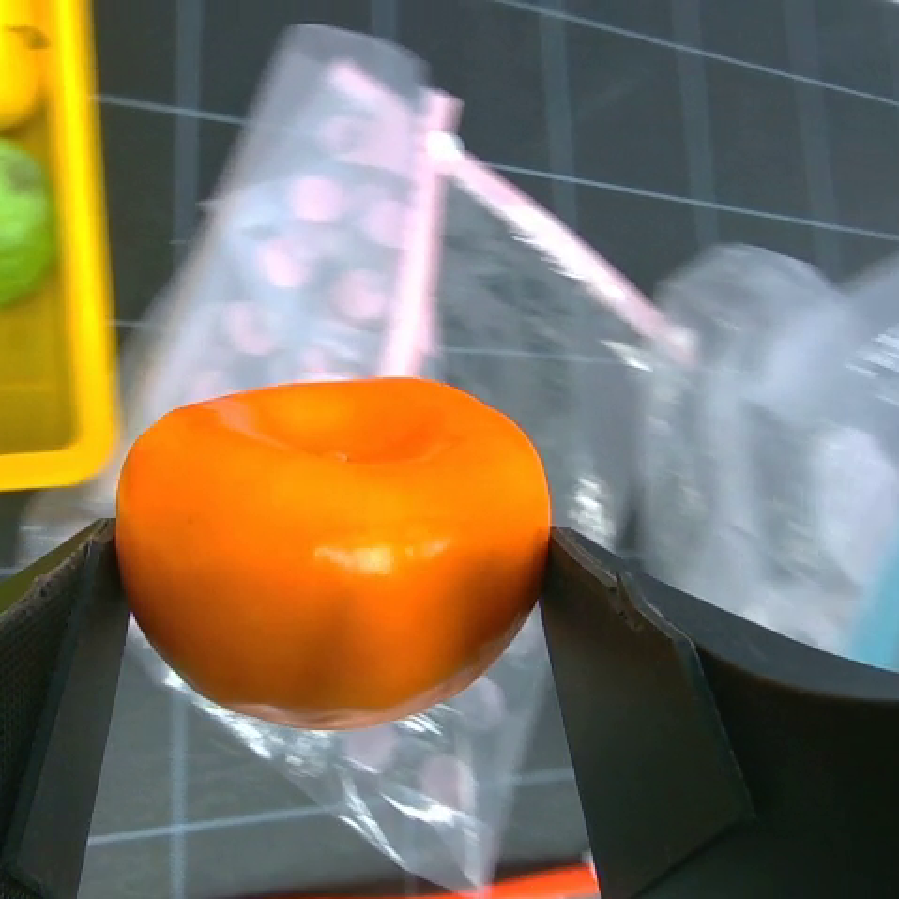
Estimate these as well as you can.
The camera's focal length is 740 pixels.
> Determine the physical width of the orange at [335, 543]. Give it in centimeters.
7.4 centimeters.
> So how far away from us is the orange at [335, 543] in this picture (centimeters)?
10.5 centimeters.
